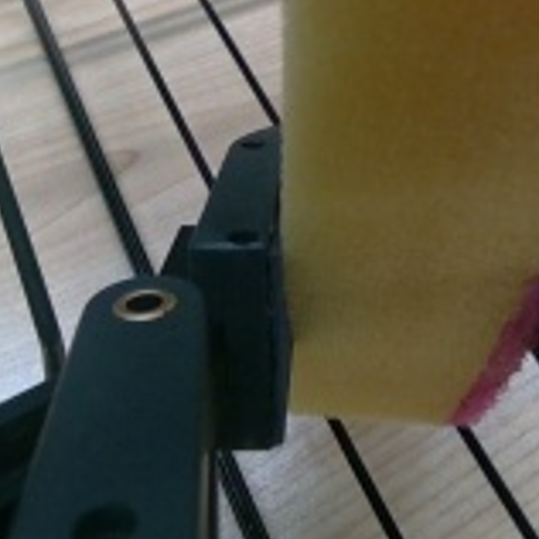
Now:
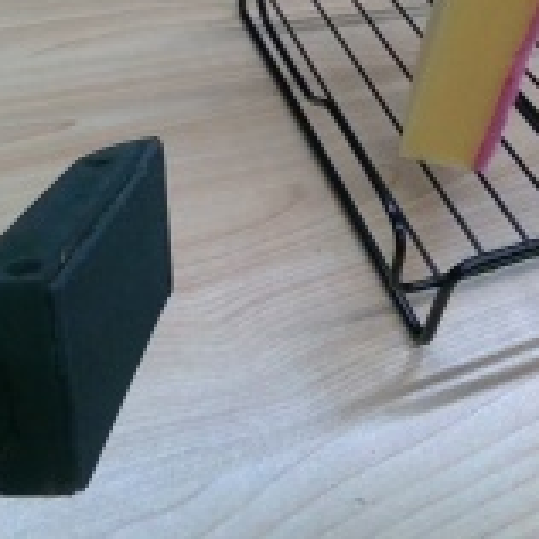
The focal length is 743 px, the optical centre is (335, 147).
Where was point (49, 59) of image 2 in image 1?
out of view
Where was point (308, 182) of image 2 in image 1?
hidden
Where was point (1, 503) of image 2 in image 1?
out of view
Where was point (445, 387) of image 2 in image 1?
out of view
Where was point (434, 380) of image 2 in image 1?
out of view
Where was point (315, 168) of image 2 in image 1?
hidden
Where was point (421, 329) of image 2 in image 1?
out of view
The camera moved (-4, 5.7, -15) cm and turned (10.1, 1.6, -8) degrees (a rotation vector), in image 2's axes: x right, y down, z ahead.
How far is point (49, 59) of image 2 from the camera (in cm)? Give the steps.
Match in image 1: out of view, so can't triangulate
Estimated depth ≈ 31.6 cm
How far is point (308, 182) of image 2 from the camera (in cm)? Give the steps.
Match in image 1: hidden, so can't triangulate
Estimated depth ≈ 28.9 cm
